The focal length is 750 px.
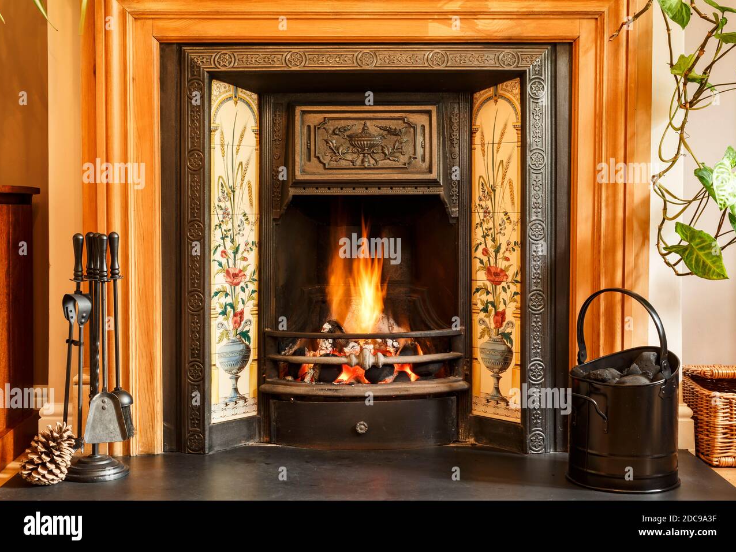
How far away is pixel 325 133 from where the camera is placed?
8.97 feet

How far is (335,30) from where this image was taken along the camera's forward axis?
2567 mm

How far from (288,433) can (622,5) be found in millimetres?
1915

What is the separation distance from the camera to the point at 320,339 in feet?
9.37

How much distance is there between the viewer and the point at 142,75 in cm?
258

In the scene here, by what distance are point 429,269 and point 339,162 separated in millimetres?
569

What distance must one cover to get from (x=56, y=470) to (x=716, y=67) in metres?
2.93

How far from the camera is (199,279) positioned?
2638mm

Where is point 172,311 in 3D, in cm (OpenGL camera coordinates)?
(-69, -13, -265)

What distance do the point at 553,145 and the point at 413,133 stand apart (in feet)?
1.66

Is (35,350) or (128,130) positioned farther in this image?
(35,350)

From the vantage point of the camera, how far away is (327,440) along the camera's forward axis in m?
2.73

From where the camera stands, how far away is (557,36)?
2576 millimetres

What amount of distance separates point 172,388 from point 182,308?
29 cm

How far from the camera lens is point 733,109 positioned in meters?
3.10

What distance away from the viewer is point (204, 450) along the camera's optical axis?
263 cm

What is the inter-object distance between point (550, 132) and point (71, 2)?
1748 millimetres

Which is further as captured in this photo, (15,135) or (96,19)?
(15,135)

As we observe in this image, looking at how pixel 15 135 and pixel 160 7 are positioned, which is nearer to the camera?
pixel 160 7

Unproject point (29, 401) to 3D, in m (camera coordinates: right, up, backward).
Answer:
(-1.34, -0.49, -2.95)

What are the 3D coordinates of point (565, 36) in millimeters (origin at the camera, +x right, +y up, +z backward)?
(682, 828, -2576)
